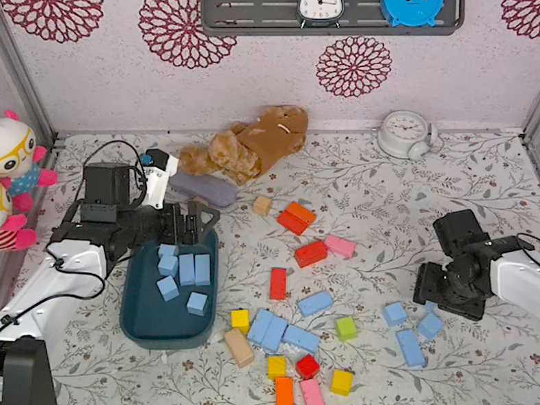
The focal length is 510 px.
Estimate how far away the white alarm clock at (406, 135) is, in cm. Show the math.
Edges: (385, 115), (426, 155)
Real span ~ 14.0 cm
Span in pixels = sqrt((426 - 385)**2 + (155 - 115)**2) = 57 px
Depth = focal length * real span / span in pixels = 510 * 14.0 / 57 = 125.3 cm
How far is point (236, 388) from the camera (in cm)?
86.0
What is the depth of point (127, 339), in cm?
85.0
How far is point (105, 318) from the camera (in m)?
0.940
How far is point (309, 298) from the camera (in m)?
0.964
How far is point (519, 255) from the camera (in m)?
0.640
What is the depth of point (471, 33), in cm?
108.1
